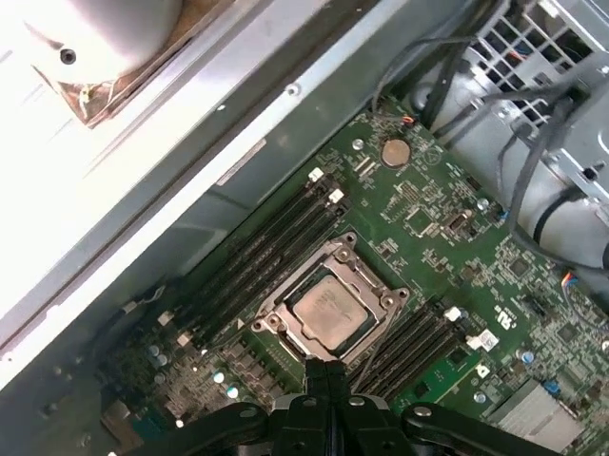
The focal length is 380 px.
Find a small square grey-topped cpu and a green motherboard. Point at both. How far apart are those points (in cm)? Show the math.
Small square grey-topped cpu: at (330, 313), depth: about 26.9 cm
Green motherboard: at (382, 256), depth: about 27.6 cm
Gap across the image: about 5.6 cm
Depth gap = 27.6 - 26.9 = 0.7 cm
Straight-line distance = sqrt(gap across the image^2 + depth gap^2) = sqrt(5.6^2 + 0.7^2) = 5.6 cm
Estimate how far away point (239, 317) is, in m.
0.279
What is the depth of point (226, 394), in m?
0.279
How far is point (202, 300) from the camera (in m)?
0.280
